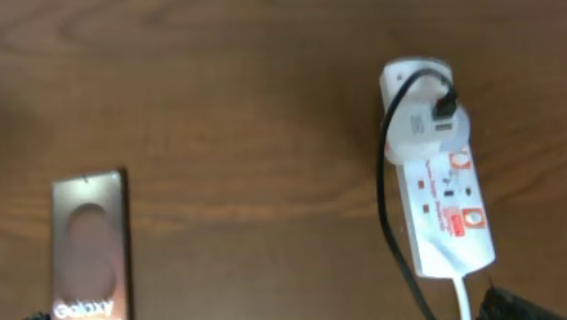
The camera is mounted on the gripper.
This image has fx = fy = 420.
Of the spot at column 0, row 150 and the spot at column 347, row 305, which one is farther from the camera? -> spot at column 0, row 150
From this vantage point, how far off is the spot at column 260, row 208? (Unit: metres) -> 0.399
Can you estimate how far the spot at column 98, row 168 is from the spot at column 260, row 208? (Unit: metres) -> 0.174
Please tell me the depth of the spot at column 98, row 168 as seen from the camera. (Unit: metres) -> 0.417
